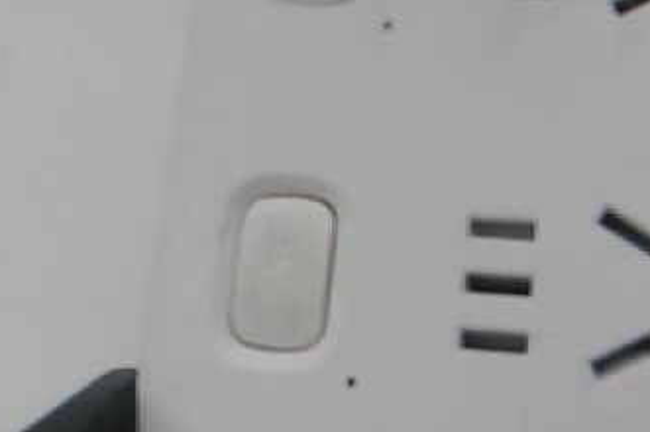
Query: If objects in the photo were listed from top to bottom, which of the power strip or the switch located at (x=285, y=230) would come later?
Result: the power strip
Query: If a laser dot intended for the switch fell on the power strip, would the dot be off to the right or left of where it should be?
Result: right
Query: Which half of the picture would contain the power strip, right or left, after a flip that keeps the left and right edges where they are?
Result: right
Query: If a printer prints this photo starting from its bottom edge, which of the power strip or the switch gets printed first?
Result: the power strip
